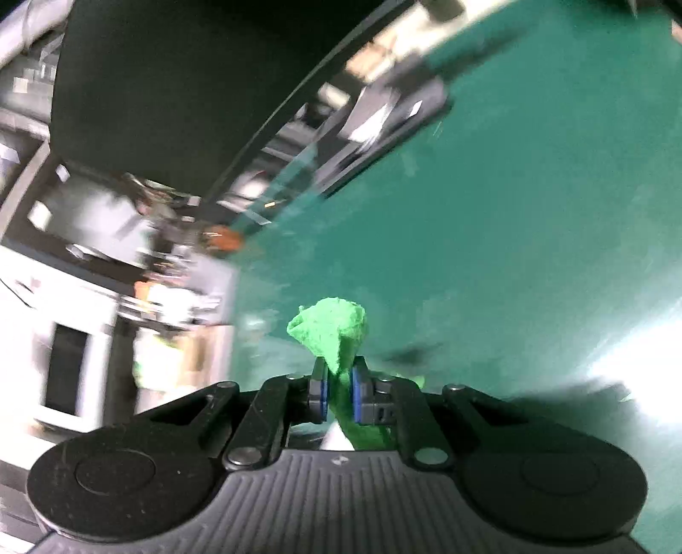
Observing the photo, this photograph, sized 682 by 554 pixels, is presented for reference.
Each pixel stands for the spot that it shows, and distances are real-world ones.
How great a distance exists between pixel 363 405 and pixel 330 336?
4.1 centimetres

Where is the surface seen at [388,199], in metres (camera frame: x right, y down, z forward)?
(0.050, -0.094, 0.314)

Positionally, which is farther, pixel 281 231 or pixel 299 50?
pixel 281 231

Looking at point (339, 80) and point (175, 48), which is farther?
point (339, 80)

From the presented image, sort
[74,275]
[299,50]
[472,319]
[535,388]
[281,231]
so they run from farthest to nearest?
1. [74,275]
2. [281,231]
3. [299,50]
4. [472,319]
5. [535,388]

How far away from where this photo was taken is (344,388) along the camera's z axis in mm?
117

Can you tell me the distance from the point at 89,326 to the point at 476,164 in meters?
1.025

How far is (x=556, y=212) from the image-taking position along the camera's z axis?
0.174 m

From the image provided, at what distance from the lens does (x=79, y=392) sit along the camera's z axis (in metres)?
0.652

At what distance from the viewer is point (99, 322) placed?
0.760 meters

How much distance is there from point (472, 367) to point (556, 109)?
0.218 metres

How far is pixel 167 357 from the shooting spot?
0.532 metres

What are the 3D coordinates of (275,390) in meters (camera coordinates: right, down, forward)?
(-0.018, 0.029, 0.087)

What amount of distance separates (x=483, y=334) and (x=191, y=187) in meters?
0.449

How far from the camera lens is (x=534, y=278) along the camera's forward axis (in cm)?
17.7

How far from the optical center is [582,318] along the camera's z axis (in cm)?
14.5

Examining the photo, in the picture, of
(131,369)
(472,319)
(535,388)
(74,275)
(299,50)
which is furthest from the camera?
(131,369)

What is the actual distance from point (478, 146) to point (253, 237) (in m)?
0.446

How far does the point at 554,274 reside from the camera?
0.167 meters

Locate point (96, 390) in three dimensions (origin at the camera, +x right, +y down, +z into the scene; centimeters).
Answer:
(-71.0, 29.2, 69.2)

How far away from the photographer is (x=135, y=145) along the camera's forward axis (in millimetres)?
339

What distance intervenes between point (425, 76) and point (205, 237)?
0.548 meters

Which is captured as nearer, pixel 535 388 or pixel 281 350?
pixel 535 388
